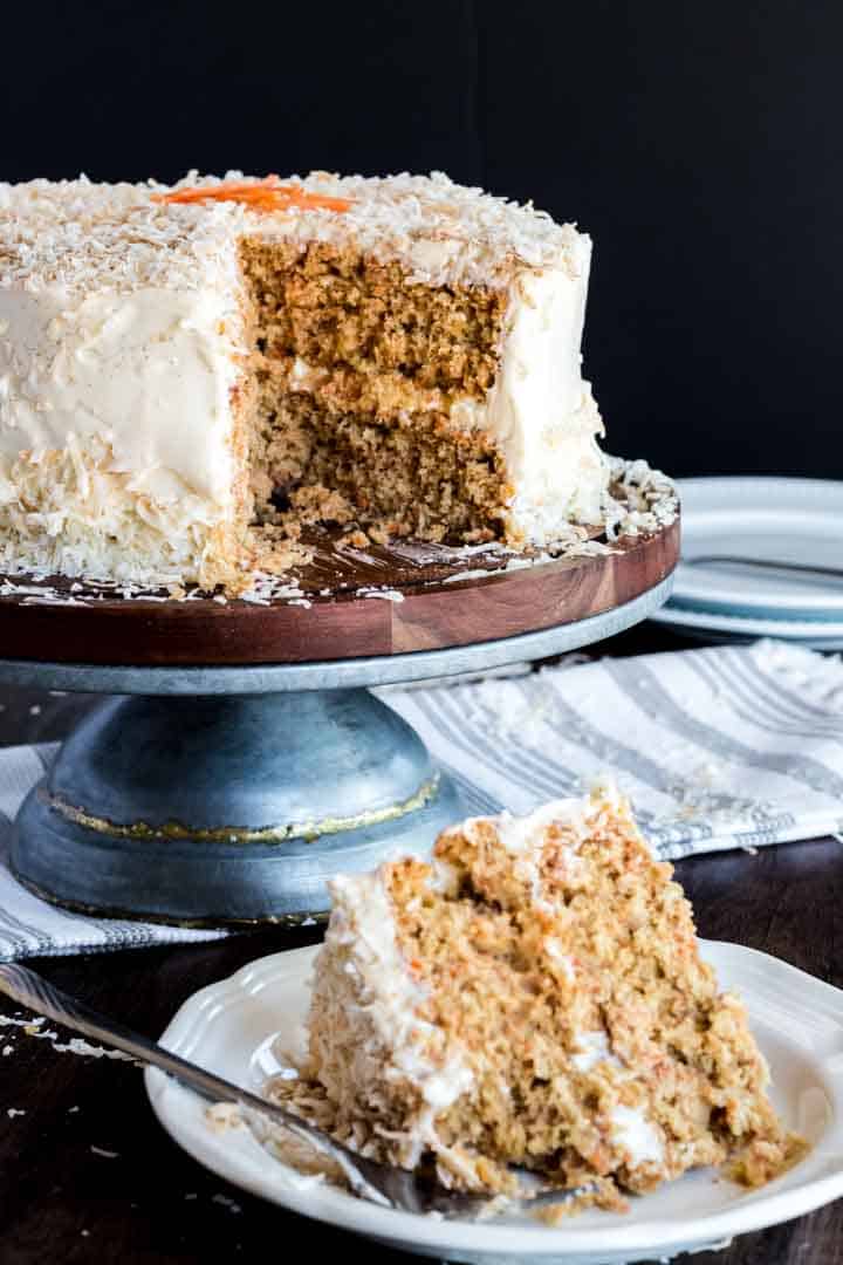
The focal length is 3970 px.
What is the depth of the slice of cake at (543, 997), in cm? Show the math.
Opposite edges: (288, 1089), (771, 1092)
True span ≈ 14.9 cm
Span in the image = √((771 - 288)² + (1092 - 1089)²) = 483 px
Distance = focal length × true span / span in the image = 3970 × 14.9 / 483 = 122.5 cm
